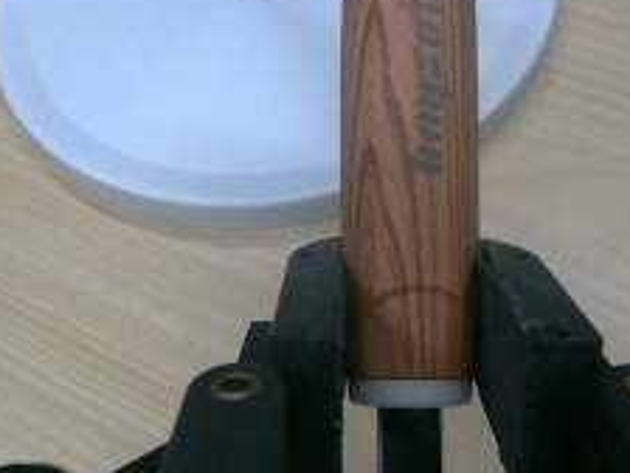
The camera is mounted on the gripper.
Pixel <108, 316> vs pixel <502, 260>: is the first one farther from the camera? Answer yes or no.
Yes.
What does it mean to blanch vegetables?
Boil briefly, then chill in ice water
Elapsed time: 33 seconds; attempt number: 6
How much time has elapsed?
The elapsed time is 33 seconds.
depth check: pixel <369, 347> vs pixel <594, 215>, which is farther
pixel <594, 215>
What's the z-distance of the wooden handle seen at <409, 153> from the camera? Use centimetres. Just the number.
8.3
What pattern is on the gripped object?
Brown wood grain
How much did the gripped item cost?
Can't tell from the photo
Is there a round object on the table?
Yes, there is
